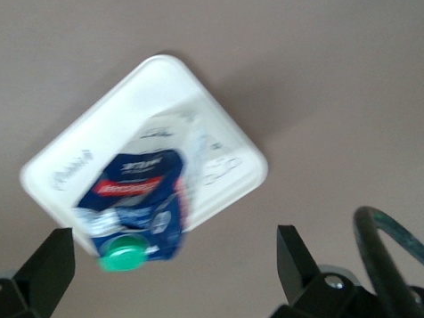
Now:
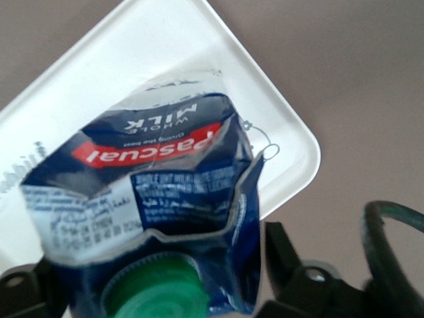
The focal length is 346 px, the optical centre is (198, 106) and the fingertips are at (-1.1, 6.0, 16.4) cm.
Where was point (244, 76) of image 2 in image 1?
[214, 115]
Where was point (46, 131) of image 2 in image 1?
[90, 144]
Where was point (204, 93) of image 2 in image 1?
[168, 148]
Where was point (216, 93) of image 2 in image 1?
[173, 149]
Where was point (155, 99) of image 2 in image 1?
[144, 146]
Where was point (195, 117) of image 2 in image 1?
[157, 167]
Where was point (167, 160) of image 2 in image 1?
[135, 195]
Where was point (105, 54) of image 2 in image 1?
[124, 100]
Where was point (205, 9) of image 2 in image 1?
[187, 74]
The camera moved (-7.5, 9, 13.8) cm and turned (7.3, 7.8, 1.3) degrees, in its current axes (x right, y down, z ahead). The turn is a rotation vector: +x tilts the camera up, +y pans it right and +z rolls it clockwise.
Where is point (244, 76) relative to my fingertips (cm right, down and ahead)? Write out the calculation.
Same point in image 1: (214, 115)
Lens distortion: small
With the camera's turn undone = (214, 115) rotated by (-7.3, -7.8, -1.3) degrees = (167, 160)
Shift in y = 160 - 76 = 84 px
Pixels from centre = 160 - 106 = 54 px
Depth = (focal length * move down - pixels from centre * move ahead) / shift = (346 * 9 - 54 * 13.8) / 84 = (3114 - 745.2) / 84 = 2368.8 / 84 = 28.2 cm
Right of the camera = (x - centre x) * depth / focal length = (244 - 198) * 28.2 / 346 = 3.7 cm
Down from the camera = (y - centre y) * depth / focal length = (76 - 106) * 28.2 / 346 = -2.4 cm
Offset = (right, down, depth) - fingertips = (3.7, -2.4, 28.2) - (-1.1, 6.0, 16.4) = (4.8, -8.4, 11.8) cm
Between the fingers? no
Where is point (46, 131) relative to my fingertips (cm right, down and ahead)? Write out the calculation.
Same point in image 1: (90, 144)
Lens distortion: small
With the camera's turn undone = (90, 144) rotated by (-7.3, -7.8, -1.3) degrees = (34, 196)
Shift in y = 196 - 131 = 65 px
Pixels from centre = 196 - 106 = 90 px
Depth = (focal length * move down - pixels from centre * move ahead) / shift = (346 * 9 - 90 * 13.8) / 65 = (3114 - 1242) / 65 = 1872 / 65 = 28.8 cm
Right of the camera = (x - centre x) * depth / focal length = (46 - 198) * 28.8 / 346 = -12.7 cm
Down from the camera = (y - centre y) * depth / focal length = (131 - 106) * 28.8 / 346 = 2.1 cm
Offset = (right, down, depth) - fingertips = (-12.7, 2.1, 28.8) - (-1.1, 6.0, 16.4) = (-11.6, -3.9, 12.4) cm
Between the fingers? no
